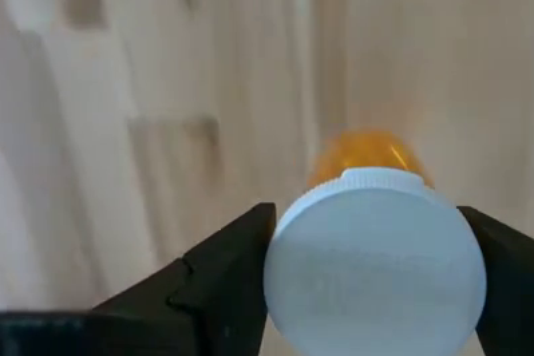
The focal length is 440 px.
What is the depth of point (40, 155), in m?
0.21
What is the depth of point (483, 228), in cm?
9.1
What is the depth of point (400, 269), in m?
0.08
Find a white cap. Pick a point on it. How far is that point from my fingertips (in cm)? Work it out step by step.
Where the fingertips would meet: pixel (371, 229), depth ≈ 11.0 cm
White cap: pixel (376, 291), depth ≈ 8.3 cm
Ahead = object depth − fingertip depth = 8.3 − 11.0 = -2.7 cm
Right of the fingertips ≈ -0.1 cm
Down from the fingertips ≈ 0.7 cm
Total distance = √(ahead² + right² + down²) = √((-2.7)² + (-0.1)² + 0.7²) = 2.8 cm
